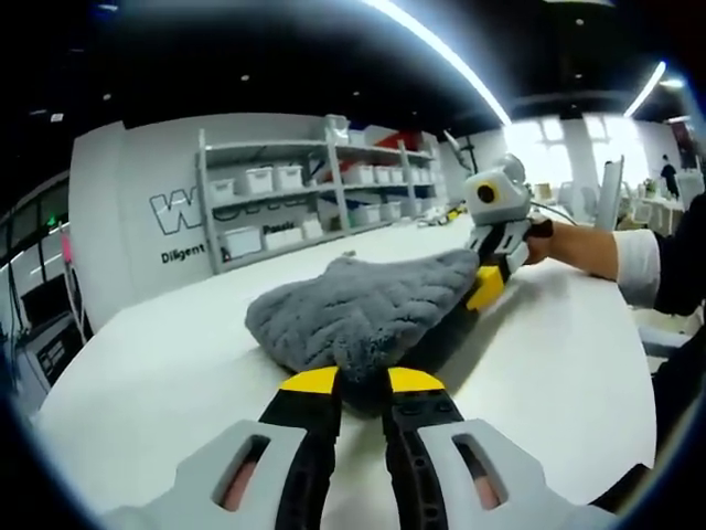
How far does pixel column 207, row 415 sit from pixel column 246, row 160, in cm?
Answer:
About 293.8 centimeters.
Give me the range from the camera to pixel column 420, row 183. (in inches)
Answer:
About 165.3 inches.
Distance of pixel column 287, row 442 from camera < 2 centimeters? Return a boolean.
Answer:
False
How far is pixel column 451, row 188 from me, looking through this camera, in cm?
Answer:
About 537.4 centimeters.
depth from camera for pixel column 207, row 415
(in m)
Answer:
About 0.134 meters.
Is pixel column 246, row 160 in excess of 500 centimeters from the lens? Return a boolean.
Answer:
False
